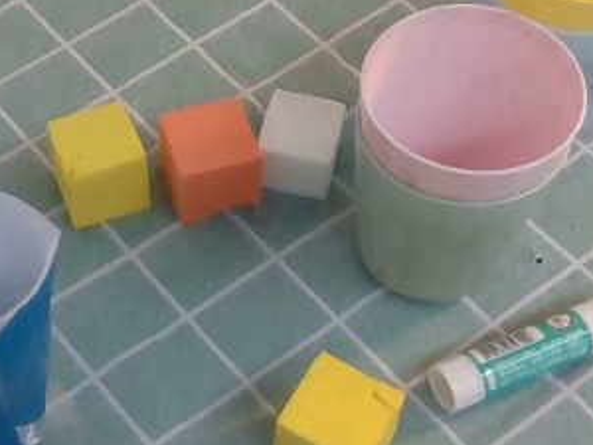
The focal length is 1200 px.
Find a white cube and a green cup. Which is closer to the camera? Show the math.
White cube: pixel (301, 135), depth ≈ 51.0 cm
Green cup: pixel (427, 246), depth ≈ 44.8 cm
Compare the depths: 44.8 < 51.0
Closer: green cup
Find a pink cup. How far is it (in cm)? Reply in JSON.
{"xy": [471, 95], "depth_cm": 46.3}
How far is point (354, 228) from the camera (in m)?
0.519
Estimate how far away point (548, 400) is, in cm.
47.2
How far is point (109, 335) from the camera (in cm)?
49.4
